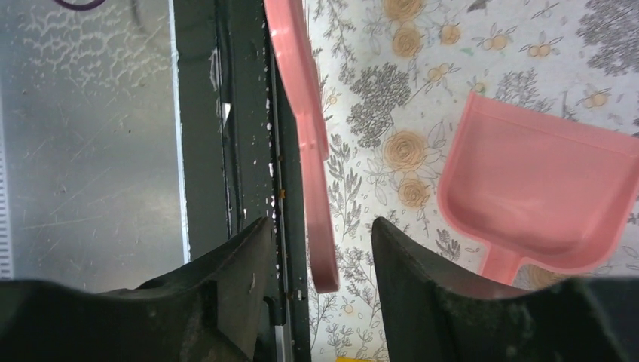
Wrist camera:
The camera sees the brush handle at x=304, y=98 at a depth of 13 cm.
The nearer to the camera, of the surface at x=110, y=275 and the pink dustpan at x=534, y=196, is the pink dustpan at x=534, y=196.
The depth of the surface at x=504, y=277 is 27 cm.
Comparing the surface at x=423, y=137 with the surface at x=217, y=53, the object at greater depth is the surface at x=217, y=53.
